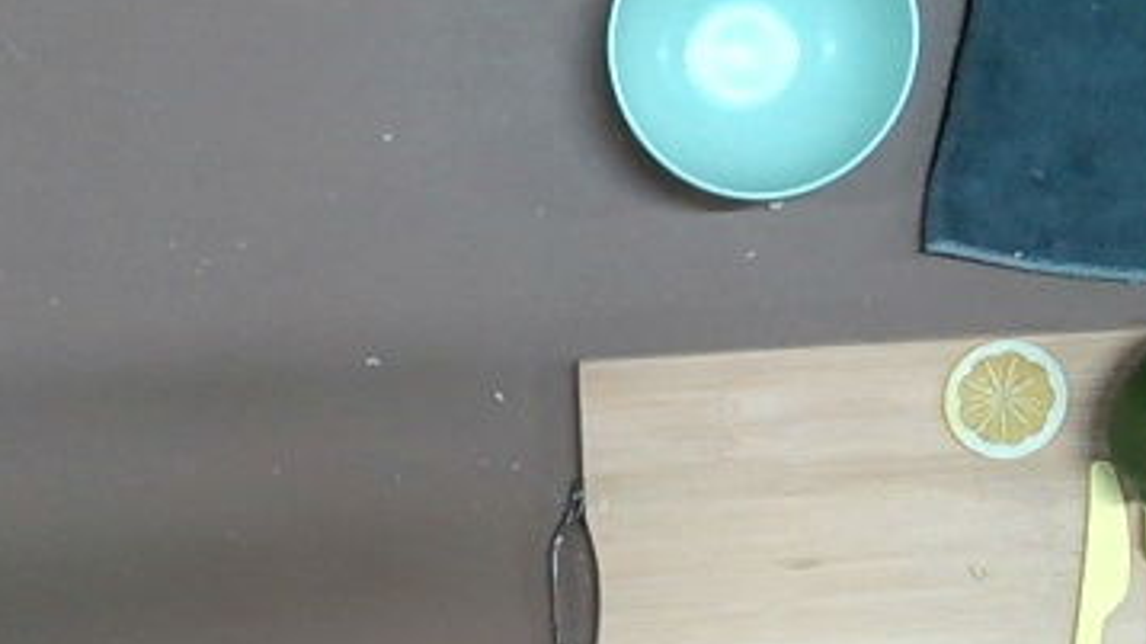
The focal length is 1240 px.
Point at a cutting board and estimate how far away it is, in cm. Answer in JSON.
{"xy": [837, 591], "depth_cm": 61.5}
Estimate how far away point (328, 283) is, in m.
0.60
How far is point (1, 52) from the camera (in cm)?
59.0
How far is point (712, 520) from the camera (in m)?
0.61
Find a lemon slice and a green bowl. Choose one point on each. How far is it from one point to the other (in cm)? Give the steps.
Lemon slice: at (1006, 389), depth ≈ 59.5 cm
Green bowl: at (766, 11), depth ≈ 57.0 cm
Difference in the image plane ≈ 21.2 cm
Depth difference = 59.5 − 57.0 = 2.5 cm
Total distance = √(difference in the image plane² + depth difference²) = √(21.2² + 2.5²) = 21.3 cm
